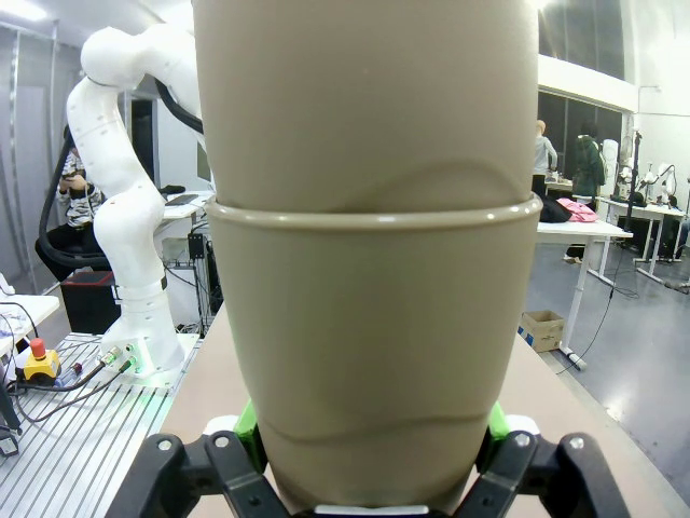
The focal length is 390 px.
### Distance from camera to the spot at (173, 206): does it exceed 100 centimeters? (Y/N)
Y

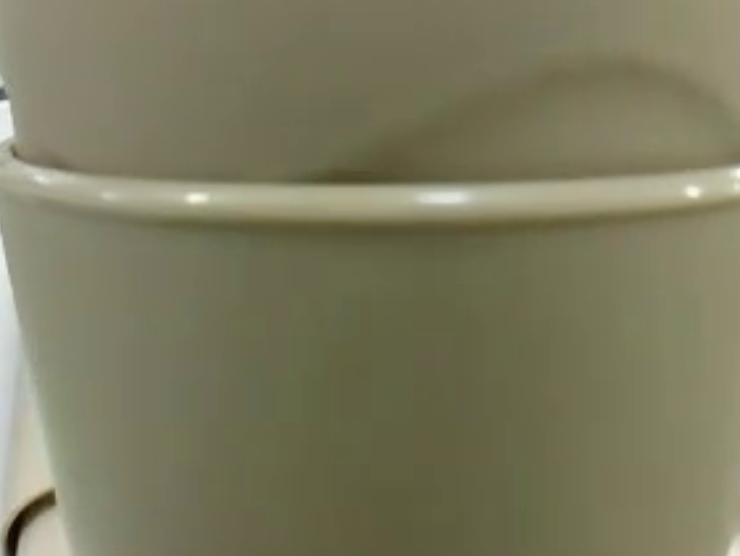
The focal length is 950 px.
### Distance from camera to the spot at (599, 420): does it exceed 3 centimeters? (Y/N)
Y

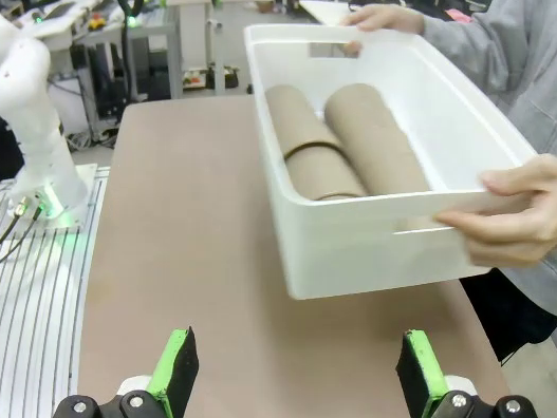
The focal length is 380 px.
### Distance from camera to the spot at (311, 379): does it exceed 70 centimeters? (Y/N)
N

